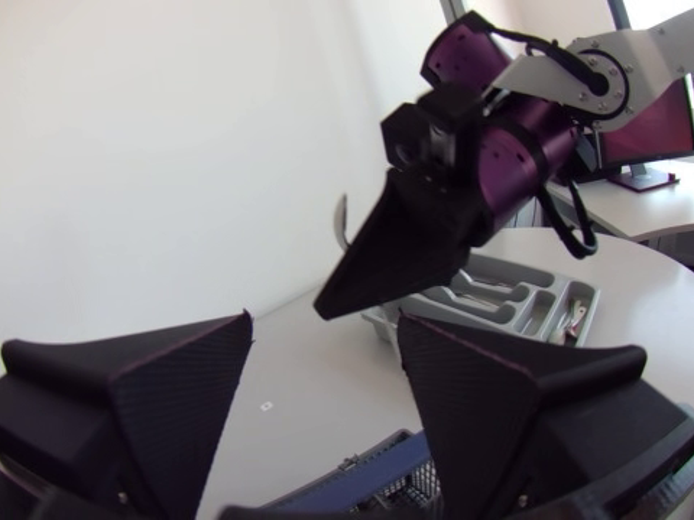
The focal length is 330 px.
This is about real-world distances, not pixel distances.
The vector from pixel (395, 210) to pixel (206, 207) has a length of 57 centimetres.
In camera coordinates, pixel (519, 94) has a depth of 17 centimetres.
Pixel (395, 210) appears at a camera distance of 16 centimetres.
